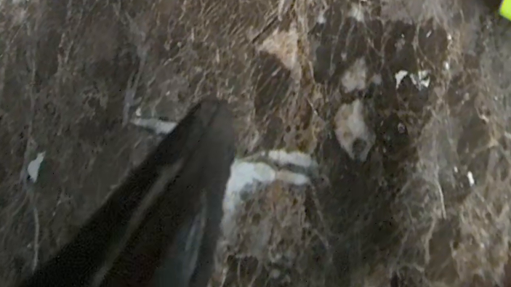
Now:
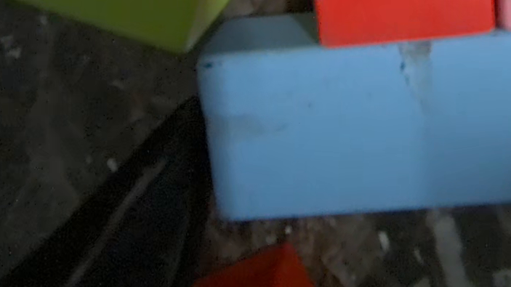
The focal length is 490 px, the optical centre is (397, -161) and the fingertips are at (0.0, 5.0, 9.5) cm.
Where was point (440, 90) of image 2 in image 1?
out of view
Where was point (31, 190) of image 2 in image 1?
[414, 183]
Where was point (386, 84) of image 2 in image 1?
out of view
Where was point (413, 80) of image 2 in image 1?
out of view
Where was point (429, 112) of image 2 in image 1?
out of view
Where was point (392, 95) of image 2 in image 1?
out of view
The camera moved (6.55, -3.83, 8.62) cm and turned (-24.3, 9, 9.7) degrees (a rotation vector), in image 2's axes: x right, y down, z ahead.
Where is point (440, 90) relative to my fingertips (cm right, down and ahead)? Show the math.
In image 1: out of view, so can't triangulate
Estimated depth ≈ 8.2 cm
Right of the camera ≈ 0.7 cm
Down from the camera ≈ 3.9 cm
From the fingertips = (right, down, depth) − fingertips = (0.7, 3.9, 8.2) − (0.0, 5.0, 9.5) = (0.7, -1.1, -1.3) cm
Between the fingers? maybe
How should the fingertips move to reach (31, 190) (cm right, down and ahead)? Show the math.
In image 1: (414, 183)
Lens distortion: small
Without the rotation = (414, 183) rotated by (24.3, -9, -9.7) degrees = (372, -68)
Shift in x = 372 − 31 = 341 px
Pixels from centre = 372 − 397 = -25 px
Depth = (focal length × move right − pixels from centre × move ahead) / shift = (490 × 6.55 − (-25) × 8.62) / 341 = (3209.5 − (-215.5)) / 341 = 3425 / 341 = 10.0 cm
Right of the camera ≈ -7.5 cm
Down from the camera ≈ 6.7 cm
From the fingertips = (right, down, depth) − fingertips = (-7.5, 6.7, 10.0) − (0.0, 5.0, 9.5) = (-7.5, 1.7, 0.5) cm
Between the fingers? no
